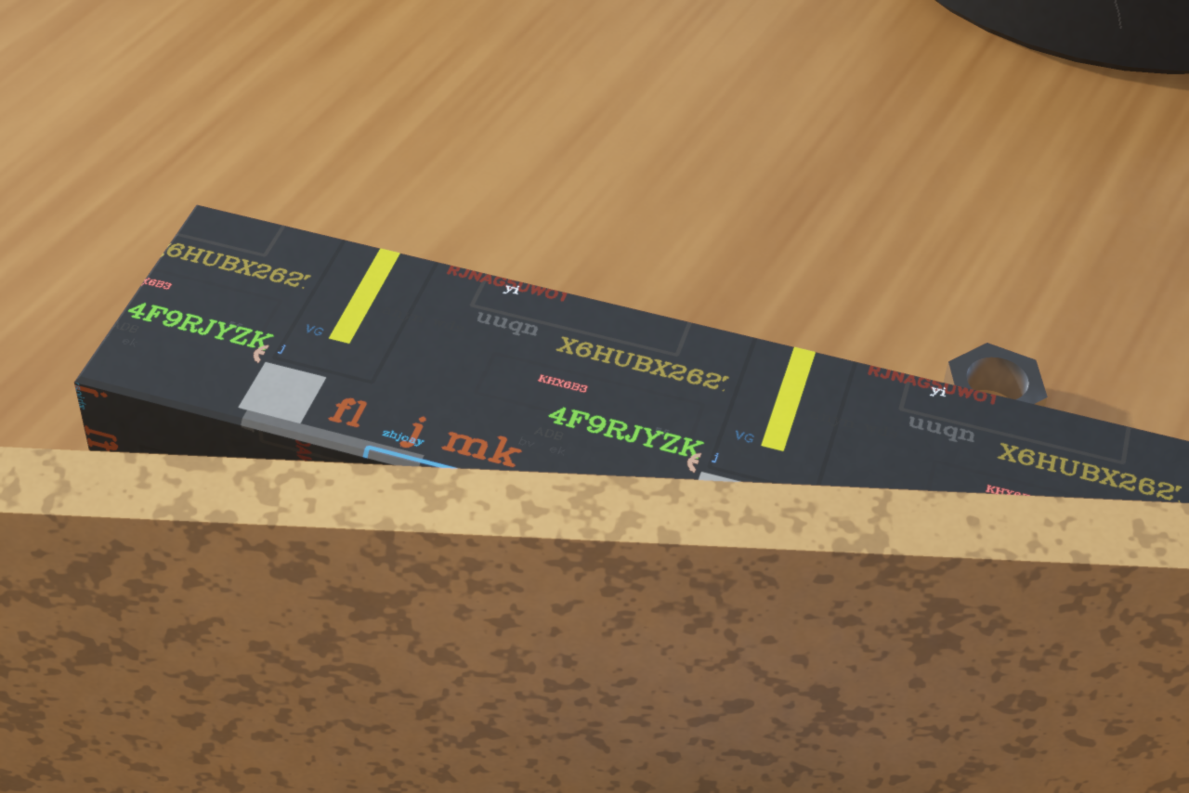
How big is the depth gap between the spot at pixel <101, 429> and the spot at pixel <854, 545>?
approximately 2.9 in

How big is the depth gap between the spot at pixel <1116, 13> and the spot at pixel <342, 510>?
approximately 7.0 in

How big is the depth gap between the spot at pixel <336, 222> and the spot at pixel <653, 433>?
approximately 3.4 in

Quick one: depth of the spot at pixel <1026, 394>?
approximately 13.6 in

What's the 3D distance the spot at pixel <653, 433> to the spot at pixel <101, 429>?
approximately 3.4 in

